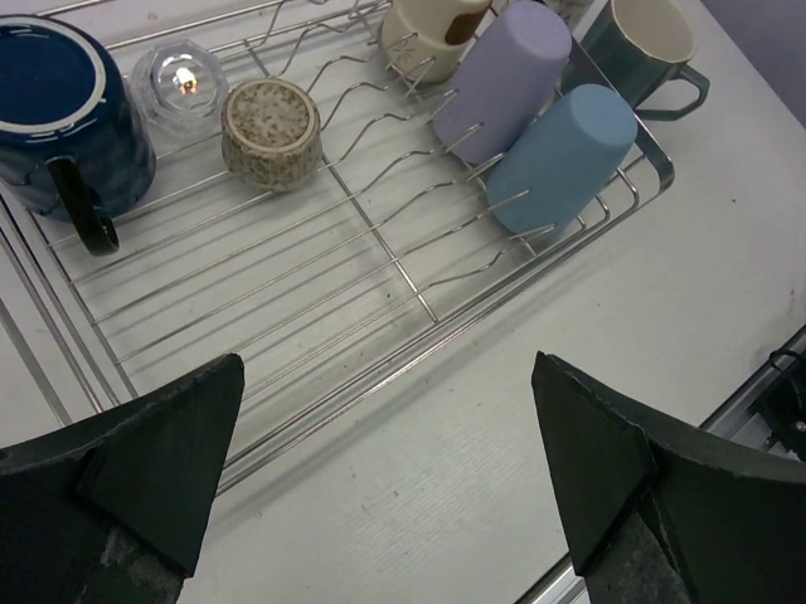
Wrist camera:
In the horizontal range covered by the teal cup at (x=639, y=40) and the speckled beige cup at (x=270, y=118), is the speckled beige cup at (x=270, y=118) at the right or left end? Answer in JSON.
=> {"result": "left"}
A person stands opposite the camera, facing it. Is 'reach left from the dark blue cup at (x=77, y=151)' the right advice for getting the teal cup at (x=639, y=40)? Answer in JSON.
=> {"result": "yes"}
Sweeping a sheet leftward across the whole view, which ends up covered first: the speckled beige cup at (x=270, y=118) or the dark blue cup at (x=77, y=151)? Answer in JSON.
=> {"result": "the speckled beige cup"}
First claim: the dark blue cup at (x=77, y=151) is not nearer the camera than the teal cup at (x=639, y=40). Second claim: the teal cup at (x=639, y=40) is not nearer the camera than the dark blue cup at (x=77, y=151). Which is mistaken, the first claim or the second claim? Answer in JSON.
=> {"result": "the first claim"}
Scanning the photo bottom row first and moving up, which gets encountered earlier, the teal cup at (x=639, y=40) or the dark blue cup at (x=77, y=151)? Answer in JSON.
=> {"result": "the dark blue cup"}
